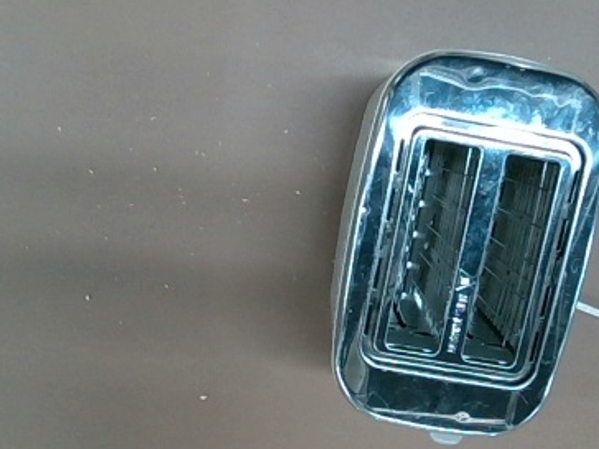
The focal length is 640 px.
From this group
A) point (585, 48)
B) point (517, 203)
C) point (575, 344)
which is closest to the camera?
point (517, 203)

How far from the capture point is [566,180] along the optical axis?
0.39 meters

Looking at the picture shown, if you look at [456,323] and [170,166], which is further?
[170,166]

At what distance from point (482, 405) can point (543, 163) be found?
166 millimetres

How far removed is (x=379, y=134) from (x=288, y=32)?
20.7cm

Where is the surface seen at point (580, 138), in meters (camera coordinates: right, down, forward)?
(0.173, -0.053, 0.384)

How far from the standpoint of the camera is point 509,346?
1.420 feet

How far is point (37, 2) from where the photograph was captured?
0.57 metres

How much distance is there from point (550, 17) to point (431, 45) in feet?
0.35

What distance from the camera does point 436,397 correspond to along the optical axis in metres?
0.41

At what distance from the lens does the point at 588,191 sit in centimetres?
39.1

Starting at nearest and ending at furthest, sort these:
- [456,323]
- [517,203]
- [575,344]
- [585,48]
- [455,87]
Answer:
[455,87] < [456,323] < [517,203] < [585,48] < [575,344]

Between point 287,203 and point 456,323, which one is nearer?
point 456,323

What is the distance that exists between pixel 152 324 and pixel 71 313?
2.99 inches

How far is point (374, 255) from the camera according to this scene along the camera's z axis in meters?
0.40

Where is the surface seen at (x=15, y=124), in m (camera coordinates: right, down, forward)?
(-0.252, -0.089, 0.583)

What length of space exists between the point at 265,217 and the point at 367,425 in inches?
8.79

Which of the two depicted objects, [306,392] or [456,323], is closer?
[456,323]

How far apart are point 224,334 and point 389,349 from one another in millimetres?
228

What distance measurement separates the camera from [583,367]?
589 millimetres

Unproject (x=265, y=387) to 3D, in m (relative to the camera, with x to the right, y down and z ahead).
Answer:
(-0.032, 0.156, 0.607)

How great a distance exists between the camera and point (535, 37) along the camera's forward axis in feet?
1.80

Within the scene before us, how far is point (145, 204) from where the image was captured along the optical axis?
23.13 inches
